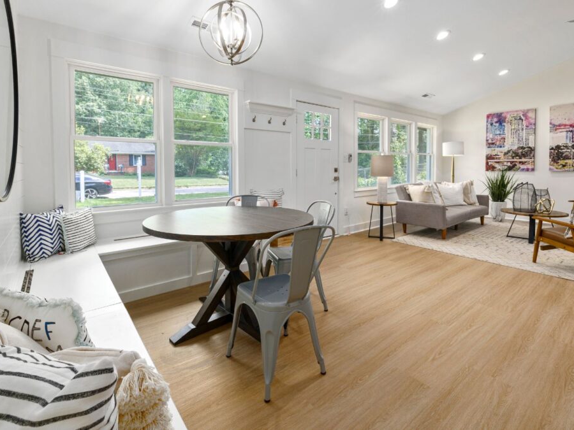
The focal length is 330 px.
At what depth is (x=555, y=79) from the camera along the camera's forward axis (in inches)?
242

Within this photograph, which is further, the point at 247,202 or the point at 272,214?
the point at 247,202

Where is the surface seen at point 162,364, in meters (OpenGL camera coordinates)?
(-0.76, -0.92, -2.03)

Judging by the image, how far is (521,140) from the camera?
664 cm

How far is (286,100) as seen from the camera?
184 inches

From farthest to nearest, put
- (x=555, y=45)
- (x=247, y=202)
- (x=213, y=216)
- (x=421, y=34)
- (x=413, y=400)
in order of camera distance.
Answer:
1. (x=555, y=45)
2. (x=421, y=34)
3. (x=247, y=202)
4. (x=213, y=216)
5. (x=413, y=400)

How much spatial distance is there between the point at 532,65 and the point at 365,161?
11.6ft

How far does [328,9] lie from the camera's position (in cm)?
343

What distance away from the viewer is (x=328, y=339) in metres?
2.28

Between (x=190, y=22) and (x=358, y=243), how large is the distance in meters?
3.60

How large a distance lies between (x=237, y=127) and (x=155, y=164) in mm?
1105

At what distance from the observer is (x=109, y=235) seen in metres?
3.29

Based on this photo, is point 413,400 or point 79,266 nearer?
point 413,400

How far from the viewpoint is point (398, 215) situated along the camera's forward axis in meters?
5.68

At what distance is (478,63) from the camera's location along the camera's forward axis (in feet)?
17.9

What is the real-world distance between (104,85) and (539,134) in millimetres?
7545

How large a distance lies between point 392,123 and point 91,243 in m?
5.73

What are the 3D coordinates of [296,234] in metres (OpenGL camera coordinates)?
(0.05, -0.10, -1.66)

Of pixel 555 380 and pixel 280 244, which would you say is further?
pixel 280 244

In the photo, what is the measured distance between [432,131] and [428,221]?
3541 millimetres

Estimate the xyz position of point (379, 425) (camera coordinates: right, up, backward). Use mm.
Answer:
(431, -983, -1519)

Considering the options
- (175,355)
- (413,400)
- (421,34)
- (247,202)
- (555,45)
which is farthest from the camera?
(555,45)

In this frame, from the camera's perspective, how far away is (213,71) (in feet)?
12.7
